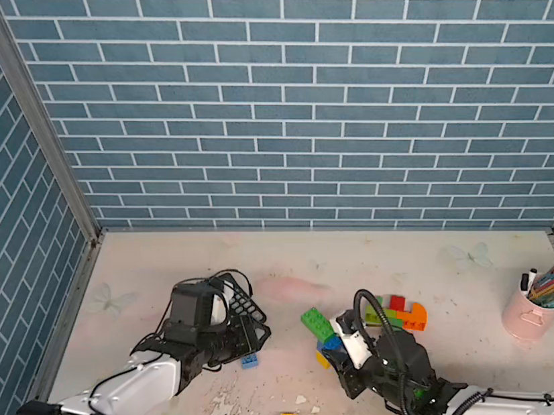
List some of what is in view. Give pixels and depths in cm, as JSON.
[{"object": "coloured pencils bundle", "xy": [552, 289], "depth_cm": 96.8}]
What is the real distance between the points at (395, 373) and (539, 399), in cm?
19.8
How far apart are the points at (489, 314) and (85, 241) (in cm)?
100.1
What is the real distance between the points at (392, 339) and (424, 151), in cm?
54.0
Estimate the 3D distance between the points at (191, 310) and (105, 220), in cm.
66.2
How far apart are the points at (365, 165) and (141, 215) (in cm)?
57.1
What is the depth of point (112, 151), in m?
1.09
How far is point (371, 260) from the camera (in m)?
1.18
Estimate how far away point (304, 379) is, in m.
0.98
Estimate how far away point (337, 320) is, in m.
0.78
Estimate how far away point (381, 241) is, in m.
1.23
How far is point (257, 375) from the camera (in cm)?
98.2
